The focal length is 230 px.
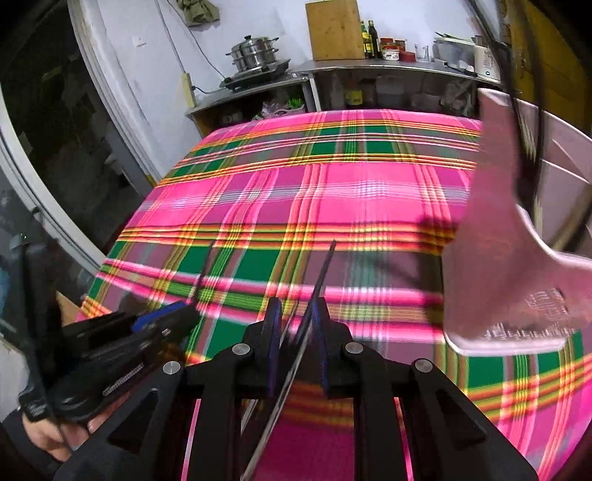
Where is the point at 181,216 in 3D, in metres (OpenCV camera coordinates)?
(-0.160, -0.045, 0.292)

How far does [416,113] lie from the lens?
0.36m

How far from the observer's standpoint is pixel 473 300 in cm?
10.1

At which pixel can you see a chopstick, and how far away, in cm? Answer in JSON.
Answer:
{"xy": [318, 285], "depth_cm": 17.7}

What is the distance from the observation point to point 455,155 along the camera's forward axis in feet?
0.80

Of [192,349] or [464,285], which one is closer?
[464,285]

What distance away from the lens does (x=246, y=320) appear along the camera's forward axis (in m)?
0.18

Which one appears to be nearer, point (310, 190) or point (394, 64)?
point (310, 190)

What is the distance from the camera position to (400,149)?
0.27 m

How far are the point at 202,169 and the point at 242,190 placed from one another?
0.473ft

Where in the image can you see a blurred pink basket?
(507, 259)

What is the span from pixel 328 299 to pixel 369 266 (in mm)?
44

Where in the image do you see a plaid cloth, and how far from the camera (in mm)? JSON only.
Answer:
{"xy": [333, 199], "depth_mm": 235}

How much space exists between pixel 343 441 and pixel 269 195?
258 millimetres

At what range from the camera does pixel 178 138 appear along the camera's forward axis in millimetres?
1077

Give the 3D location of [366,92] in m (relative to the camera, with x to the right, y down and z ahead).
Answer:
(0.433, -0.938, 1.082)

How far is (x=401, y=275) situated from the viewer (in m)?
0.17

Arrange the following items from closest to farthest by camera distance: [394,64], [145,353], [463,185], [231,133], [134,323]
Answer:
1. [145,353]
2. [134,323]
3. [463,185]
4. [231,133]
5. [394,64]

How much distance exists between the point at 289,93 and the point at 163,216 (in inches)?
39.93

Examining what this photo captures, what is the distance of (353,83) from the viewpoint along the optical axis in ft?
3.46
